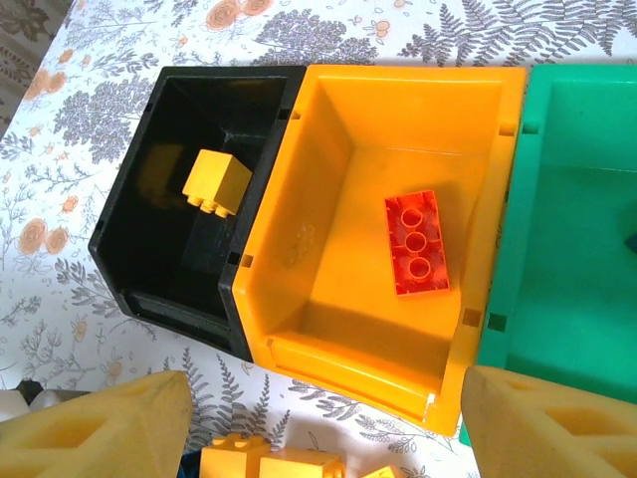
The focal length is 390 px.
- So how long's the yellow plastic bin located at 374,133?
- approx. 180mm
- Quick check: width of the yellow plastic bin located at 374,133?
- approx. 119mm
- Can you tell me whether the yellow plastic bin located at 374,133 or the smooth boxy yellow brick located at 289,462 is closer to the camera?
- the smooth boxy yellow brick
